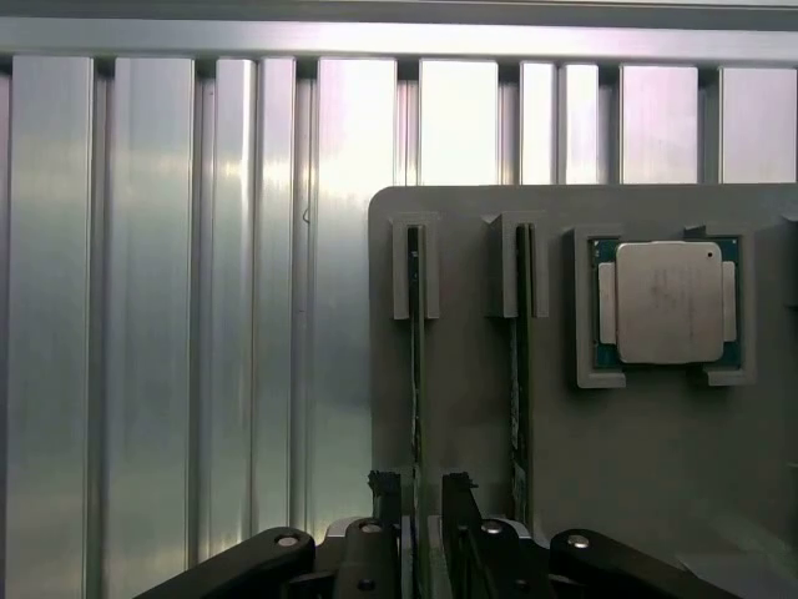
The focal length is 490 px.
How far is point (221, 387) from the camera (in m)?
0.191
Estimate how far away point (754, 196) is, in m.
0.187
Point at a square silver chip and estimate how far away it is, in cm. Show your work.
Position in the image: (668, 292)
Endpoints: (668, 241), (671, 363)
Size in pixels = √((671 - 668)² + (363 - 241)²) = 122 px
Actual size ≈ 4.3 cm
Depth = focal length · actual size / size in pixels = 490 · 4.3 / 122 = 17.3 cm
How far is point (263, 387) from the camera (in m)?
0.191
